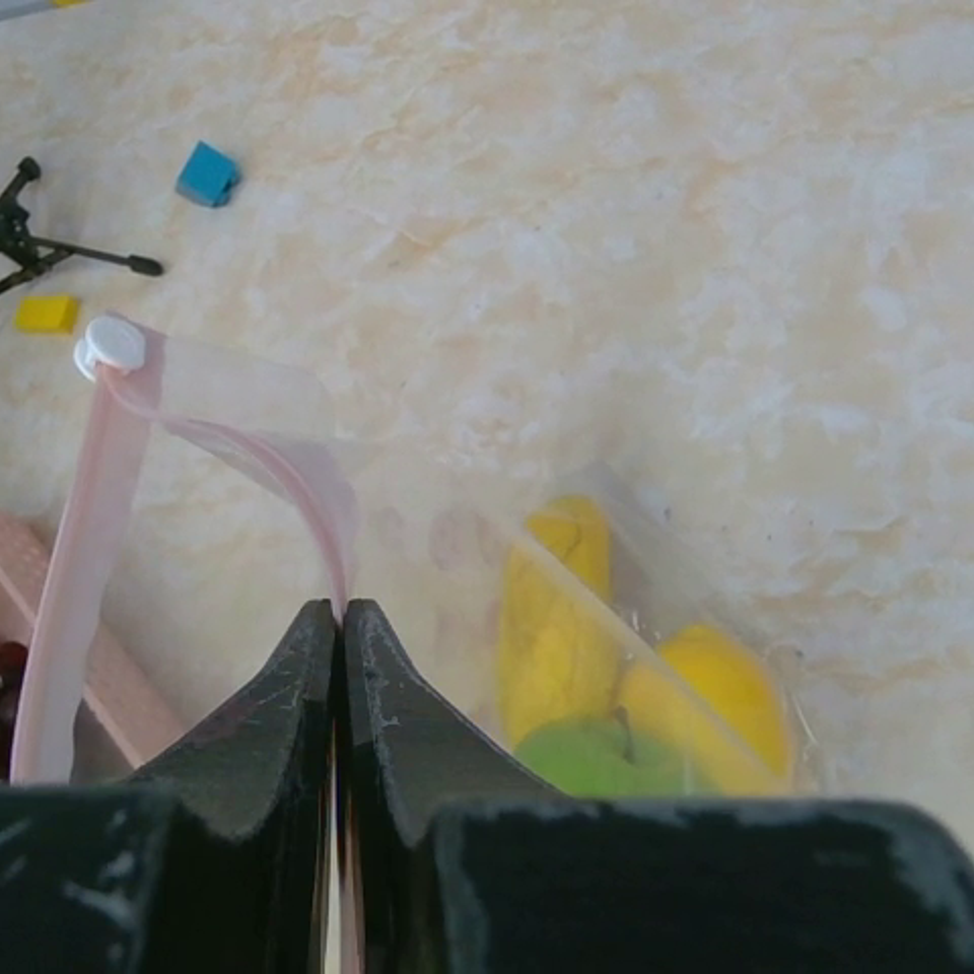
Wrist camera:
Width across the lemon, please. Measure in cm. Number only. 6.3
Of the yellow banana and the lemon, which is a longer way from the camera? yellow banana
how far the lemon at column 709, row 692 from the yellow banana at column 563, row 611
Measure in cm. Number only. 7.3
